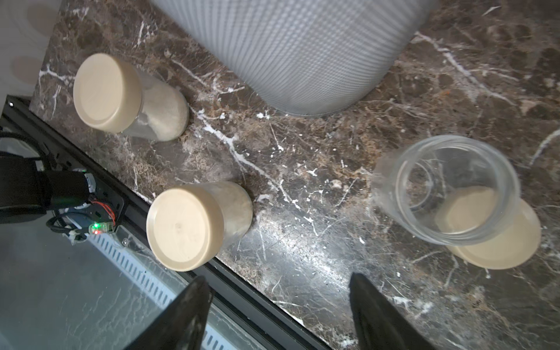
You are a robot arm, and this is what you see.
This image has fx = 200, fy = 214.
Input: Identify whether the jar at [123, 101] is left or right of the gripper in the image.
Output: left
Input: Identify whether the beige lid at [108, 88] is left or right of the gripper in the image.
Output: left
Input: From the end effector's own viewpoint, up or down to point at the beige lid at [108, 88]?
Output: up
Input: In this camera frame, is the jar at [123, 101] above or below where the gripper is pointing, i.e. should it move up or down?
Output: up
